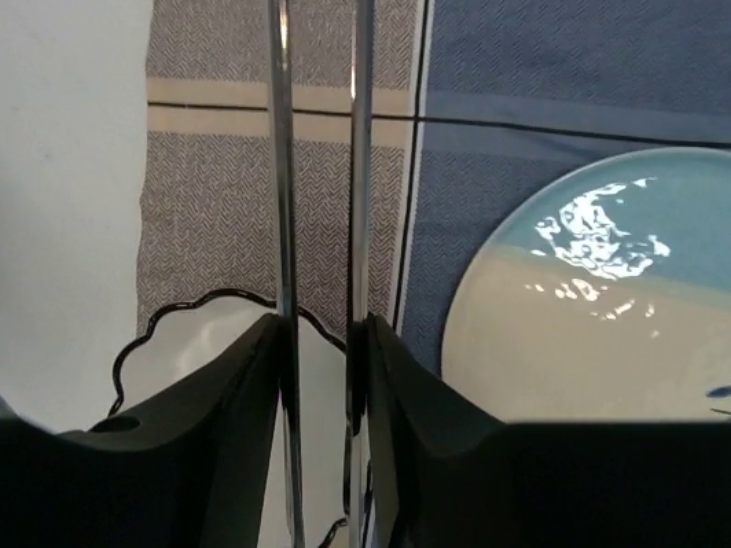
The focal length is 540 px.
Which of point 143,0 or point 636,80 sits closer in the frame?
point 636,80

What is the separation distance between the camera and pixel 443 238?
10.89 inches

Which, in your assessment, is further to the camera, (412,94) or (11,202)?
(11,202)

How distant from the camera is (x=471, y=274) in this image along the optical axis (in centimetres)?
27.1

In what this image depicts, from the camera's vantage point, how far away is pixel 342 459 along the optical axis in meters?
0.282

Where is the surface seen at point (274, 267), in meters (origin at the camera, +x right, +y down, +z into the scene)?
(-0.050, -0.004, 0.292)

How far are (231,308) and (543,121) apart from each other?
0.178 metres

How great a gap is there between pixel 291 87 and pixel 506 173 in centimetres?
11.9

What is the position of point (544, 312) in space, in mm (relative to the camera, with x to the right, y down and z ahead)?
(89, 19, 271)

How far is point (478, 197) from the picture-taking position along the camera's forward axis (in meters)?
0.272

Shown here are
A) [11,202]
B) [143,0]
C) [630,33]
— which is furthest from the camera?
[11,202]

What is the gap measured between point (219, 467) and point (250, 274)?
227mm

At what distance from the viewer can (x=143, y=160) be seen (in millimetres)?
298

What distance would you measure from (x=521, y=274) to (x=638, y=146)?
8.2cm

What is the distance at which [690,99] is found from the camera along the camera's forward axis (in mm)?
254

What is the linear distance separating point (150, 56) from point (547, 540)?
31.5cm

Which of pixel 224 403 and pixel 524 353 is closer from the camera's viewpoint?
pixel 224 403

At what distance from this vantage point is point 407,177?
276mm

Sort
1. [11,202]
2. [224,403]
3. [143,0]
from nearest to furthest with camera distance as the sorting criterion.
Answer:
[224,403] < [143,0] < [11,202]

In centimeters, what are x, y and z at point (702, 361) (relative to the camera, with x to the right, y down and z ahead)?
(16.3, 4.2, 26.4)

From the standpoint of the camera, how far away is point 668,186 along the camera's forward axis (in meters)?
0.255

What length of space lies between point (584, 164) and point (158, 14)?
0.235m

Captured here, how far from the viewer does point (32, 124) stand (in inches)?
12.00
